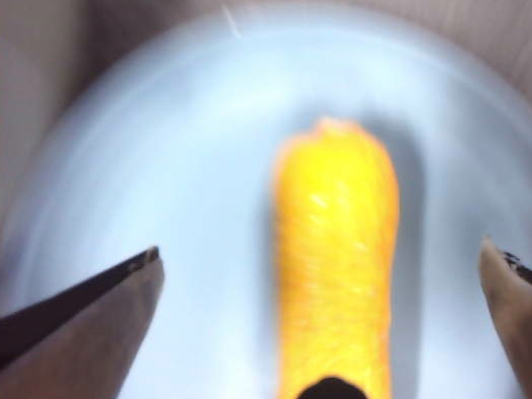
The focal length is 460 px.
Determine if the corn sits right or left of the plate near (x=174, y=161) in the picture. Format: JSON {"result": "right"}
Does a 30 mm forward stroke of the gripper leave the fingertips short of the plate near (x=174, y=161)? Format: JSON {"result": true}
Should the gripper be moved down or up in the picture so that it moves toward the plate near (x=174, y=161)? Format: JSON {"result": "up"}
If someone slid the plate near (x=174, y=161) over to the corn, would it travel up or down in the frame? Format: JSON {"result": "down"}
